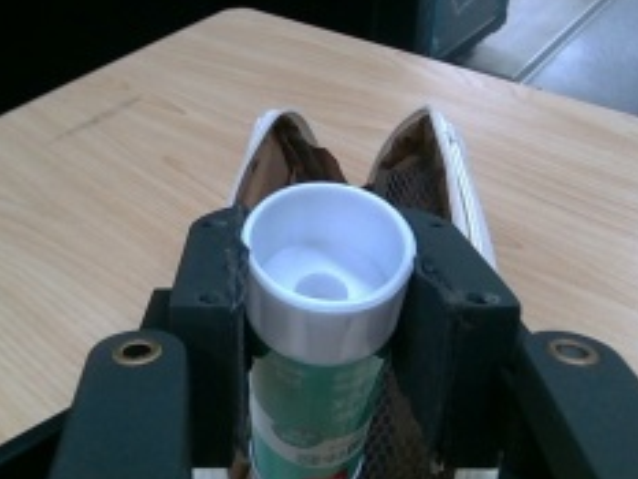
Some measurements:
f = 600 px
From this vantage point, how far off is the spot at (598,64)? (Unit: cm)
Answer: 186.6 centimeters.
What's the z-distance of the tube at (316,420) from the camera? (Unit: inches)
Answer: 3.9 inches.
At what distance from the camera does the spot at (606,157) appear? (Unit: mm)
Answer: 420 millimeters.
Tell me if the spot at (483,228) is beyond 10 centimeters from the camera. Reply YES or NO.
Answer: YES.
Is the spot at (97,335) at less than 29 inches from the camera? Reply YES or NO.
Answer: YES.
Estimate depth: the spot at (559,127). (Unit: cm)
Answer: 45.0 centimeters.
